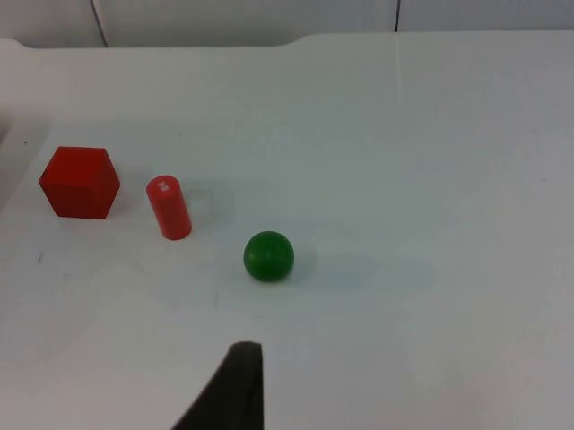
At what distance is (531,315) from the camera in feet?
1.454

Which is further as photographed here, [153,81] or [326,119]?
[153,81]

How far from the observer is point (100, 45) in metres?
0.773

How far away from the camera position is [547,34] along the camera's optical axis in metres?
0.712

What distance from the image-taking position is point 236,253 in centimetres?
50.0

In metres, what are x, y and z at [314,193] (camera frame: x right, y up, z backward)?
(0.028, 0.038, -0.546)

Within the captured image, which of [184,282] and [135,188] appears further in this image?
[135,188]

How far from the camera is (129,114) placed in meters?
0.644

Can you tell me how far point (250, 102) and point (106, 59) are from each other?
21.9cm

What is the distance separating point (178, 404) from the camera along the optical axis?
0.409m

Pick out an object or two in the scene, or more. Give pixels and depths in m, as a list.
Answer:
- cube (78, 183): 0.499 m

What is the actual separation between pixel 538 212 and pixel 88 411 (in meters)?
0.424

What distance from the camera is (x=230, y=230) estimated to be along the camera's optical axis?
51.9 centimetres

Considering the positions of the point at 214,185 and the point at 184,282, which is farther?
the point at 214,185

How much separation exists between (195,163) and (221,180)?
0.040m

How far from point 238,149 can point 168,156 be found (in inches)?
2.99

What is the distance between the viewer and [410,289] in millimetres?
465

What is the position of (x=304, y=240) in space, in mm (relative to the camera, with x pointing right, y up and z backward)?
(17, -9, -507)
